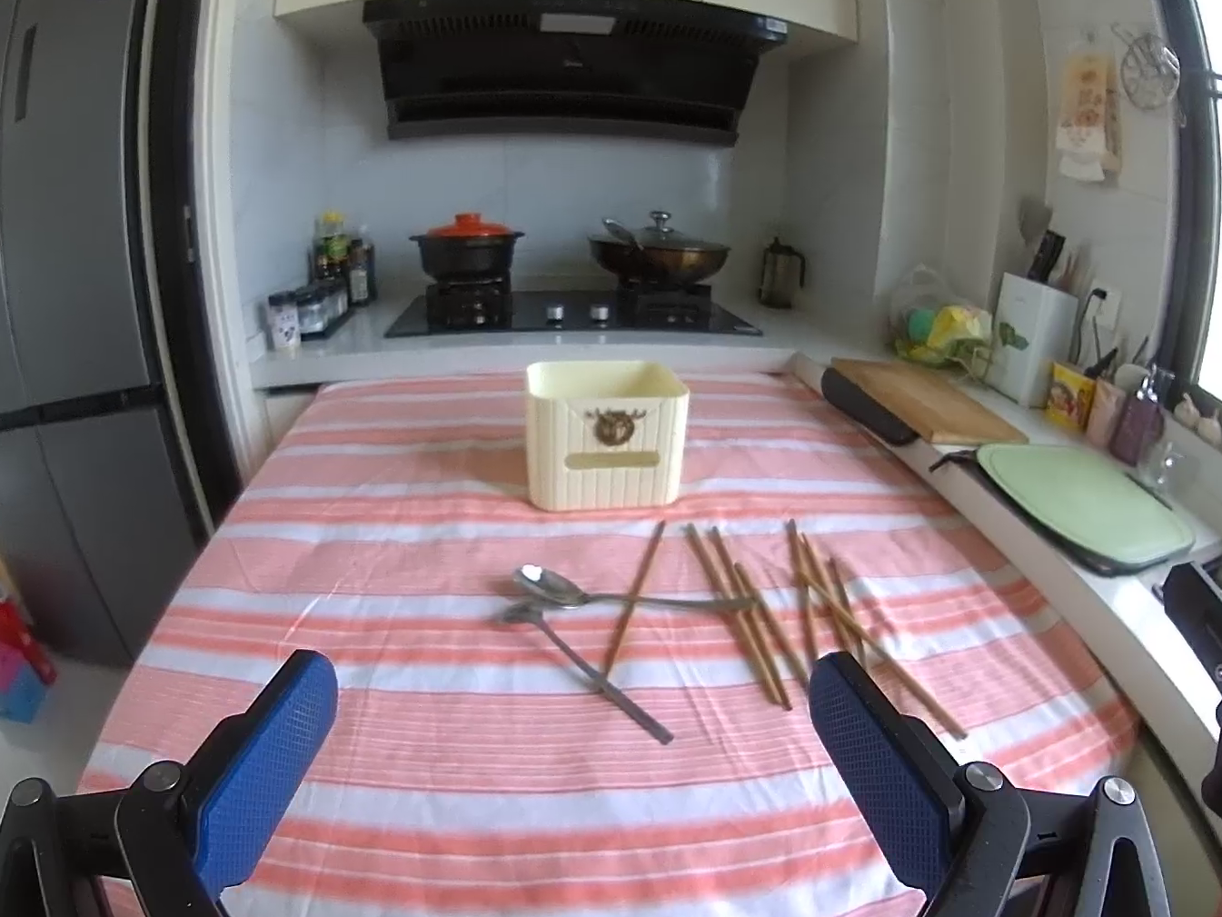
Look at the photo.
For the cream utensil holder at (603,424), the width is 15.9 cm.
Between the cream utensil holder at (603,424) and the striped cloth at (487,855), the one closer to the camera is the striped cloth.
